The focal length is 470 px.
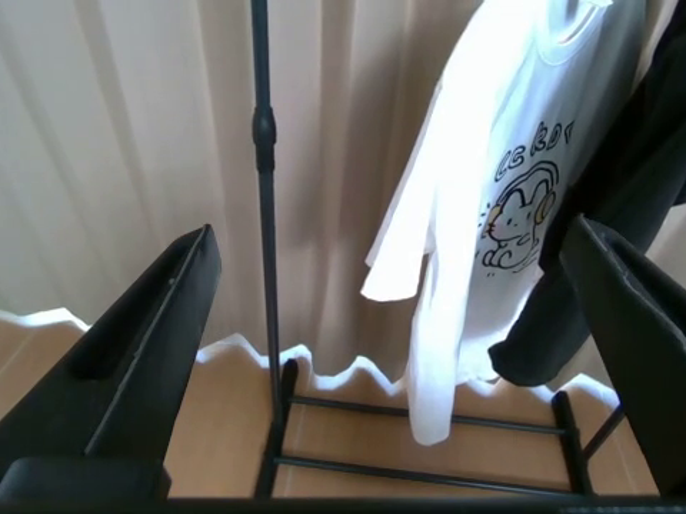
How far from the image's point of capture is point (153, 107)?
0.883 m

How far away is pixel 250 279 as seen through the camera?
1.207m

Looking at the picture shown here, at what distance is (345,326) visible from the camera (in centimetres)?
124.1

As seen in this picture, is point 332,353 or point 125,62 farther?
point 332,353

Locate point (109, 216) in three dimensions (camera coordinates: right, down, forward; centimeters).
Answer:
(-55.4, -9.8, 112.3)

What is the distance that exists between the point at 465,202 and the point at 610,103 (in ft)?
1.122

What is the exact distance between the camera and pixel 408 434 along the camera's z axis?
121.9 cm

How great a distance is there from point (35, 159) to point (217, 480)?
2.780 ft

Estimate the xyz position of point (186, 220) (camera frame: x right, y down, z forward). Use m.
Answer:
(-0.356, -0.084, 1.078)

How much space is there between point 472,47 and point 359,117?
42.9 cm

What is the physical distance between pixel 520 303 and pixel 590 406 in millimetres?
706

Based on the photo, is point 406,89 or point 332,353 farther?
point 332,353

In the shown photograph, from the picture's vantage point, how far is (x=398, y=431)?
1227 mm

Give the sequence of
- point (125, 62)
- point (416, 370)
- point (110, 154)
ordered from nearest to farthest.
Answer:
point (416, 370) < point (125, 62) < point (110, 154)

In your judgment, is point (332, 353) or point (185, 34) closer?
point (185, 34)

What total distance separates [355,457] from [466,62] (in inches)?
40.66

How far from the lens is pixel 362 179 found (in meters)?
0.917

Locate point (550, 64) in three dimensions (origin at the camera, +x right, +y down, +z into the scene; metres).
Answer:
(0.235, -0.217, 0.512)

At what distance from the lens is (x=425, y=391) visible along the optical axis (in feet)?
2.434

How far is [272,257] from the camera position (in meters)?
0.812

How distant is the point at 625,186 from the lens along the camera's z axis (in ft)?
1.415

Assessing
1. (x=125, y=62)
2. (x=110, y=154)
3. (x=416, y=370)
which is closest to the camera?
(x=416, y=370)

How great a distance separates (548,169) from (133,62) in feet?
2.343
